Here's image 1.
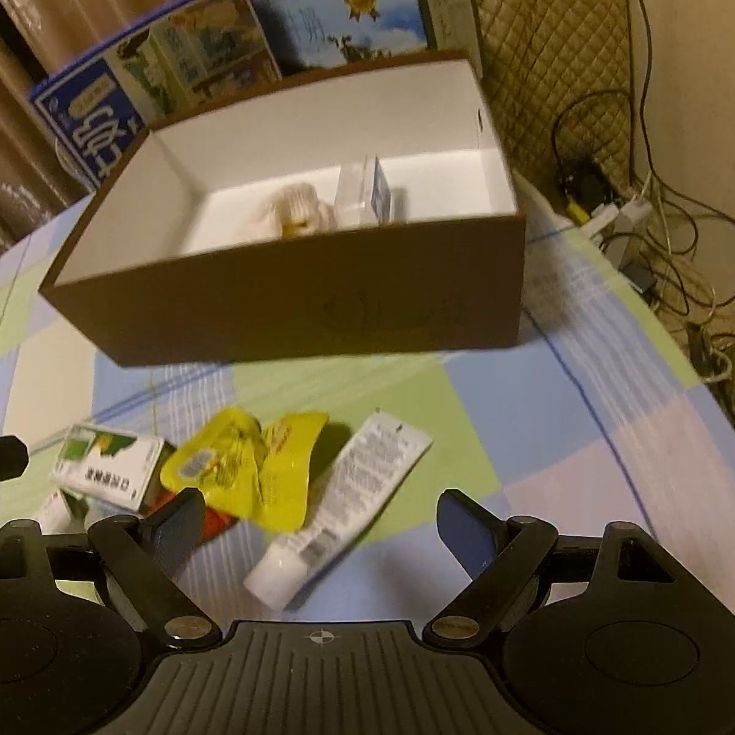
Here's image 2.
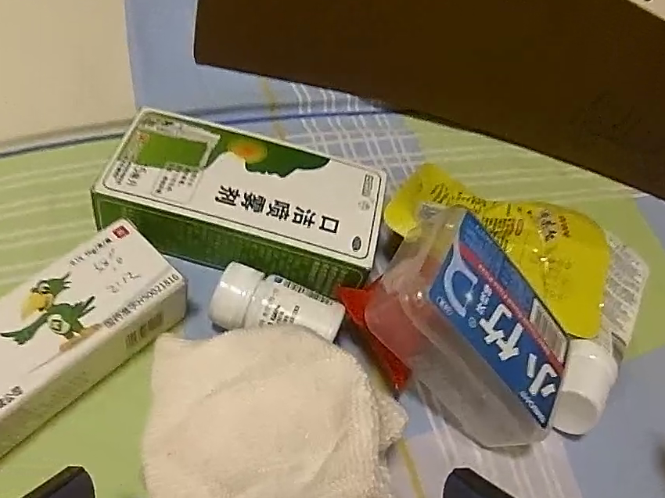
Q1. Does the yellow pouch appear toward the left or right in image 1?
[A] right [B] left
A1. B

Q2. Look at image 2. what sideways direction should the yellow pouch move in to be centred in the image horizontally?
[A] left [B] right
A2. A

